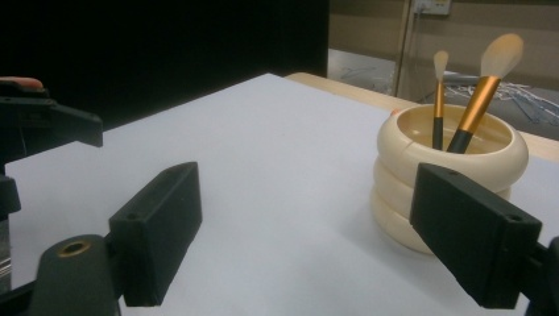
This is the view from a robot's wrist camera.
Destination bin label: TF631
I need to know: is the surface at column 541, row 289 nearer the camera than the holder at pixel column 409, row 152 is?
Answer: Yes.
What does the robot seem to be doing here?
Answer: It seems to be working with the brushes and the pot they stand in.
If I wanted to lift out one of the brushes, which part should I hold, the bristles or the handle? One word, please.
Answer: Handle
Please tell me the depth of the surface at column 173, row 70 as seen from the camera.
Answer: 77.5cm.
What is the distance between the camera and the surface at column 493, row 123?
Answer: 22.6cm.
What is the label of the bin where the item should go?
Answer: The destination bin label is TF631.
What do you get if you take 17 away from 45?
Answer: Taking 17 away from 45 leaves 28.
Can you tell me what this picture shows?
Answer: A robot's dark gripper is over a white tabletop, near a cream-coloured ridged pot holding two brushes with black and gold handles.
